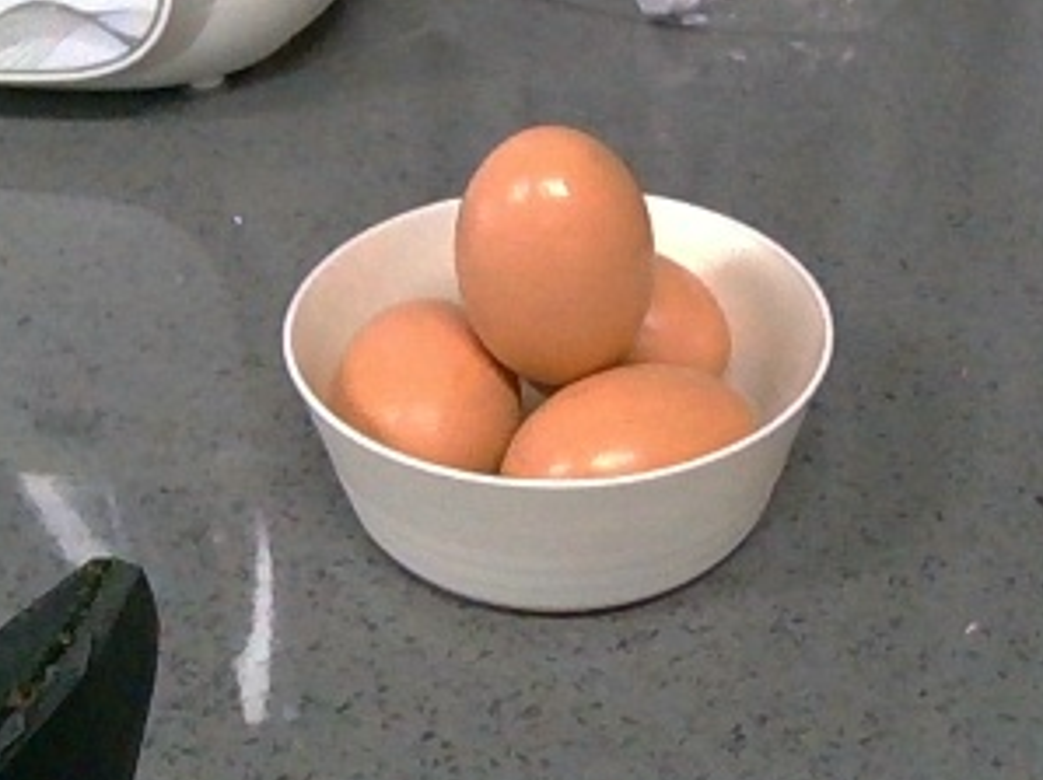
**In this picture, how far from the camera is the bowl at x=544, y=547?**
Close to 26.9cm.

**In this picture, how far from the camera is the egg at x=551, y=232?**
Close to 28.1cm.

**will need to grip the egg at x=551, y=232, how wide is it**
Probably around 4.1cm.

